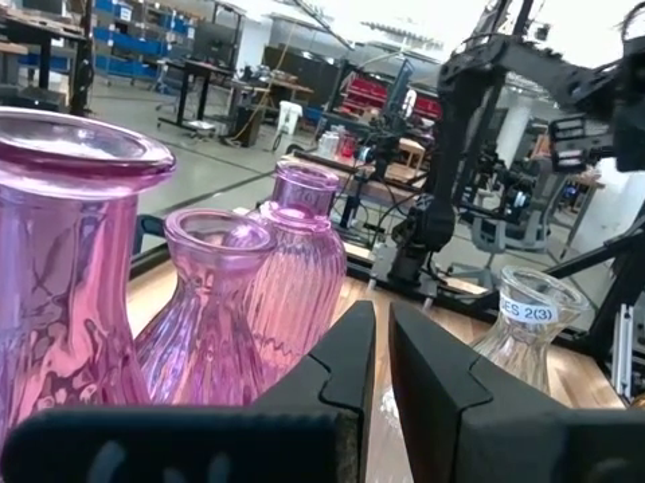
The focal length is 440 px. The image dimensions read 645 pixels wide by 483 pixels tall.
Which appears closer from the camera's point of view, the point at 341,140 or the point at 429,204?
the point at 429,204

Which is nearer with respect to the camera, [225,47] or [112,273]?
[112,273]

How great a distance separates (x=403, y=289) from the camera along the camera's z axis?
0.797 meters

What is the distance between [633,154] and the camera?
0.374 metres

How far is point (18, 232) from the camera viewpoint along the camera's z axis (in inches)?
2.88

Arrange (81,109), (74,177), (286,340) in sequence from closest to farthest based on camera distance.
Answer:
(74,177) < (286,340) < (81,109)

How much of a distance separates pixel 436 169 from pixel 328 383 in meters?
0.734

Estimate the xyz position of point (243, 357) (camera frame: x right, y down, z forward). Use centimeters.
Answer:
(-3.0, 4.4, 16.8)

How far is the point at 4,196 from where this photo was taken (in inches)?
2.77

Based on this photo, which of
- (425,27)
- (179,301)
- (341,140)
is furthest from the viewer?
(425,27)

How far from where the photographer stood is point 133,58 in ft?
18.904

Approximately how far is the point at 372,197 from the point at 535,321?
168.6 centimetres

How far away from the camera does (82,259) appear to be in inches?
3.09

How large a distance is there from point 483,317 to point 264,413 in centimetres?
81.7

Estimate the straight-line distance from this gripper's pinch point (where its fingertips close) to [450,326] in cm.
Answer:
66.0

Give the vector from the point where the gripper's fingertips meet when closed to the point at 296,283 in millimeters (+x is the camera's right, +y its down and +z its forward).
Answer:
(-28, -1, 85)

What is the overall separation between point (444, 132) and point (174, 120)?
5.941m

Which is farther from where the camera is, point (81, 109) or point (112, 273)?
point (81, 109)

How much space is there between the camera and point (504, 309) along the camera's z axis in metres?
0.184

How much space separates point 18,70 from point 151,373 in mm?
4153

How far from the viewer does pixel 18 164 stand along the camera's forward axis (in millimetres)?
65

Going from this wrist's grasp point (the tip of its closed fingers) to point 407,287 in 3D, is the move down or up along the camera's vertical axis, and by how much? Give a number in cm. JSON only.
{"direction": "down", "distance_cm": 6.6}

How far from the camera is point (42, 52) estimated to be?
3.660 metres

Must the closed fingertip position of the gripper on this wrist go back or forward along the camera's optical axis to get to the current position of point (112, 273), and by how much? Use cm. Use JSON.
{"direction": "back", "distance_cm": 2.4}

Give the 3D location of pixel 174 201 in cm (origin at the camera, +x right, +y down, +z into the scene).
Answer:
(-117.9, -31.5, 354.4)

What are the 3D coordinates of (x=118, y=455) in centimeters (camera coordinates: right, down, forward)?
(-1.7, 1.8, 3.6)

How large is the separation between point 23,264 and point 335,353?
0.055m
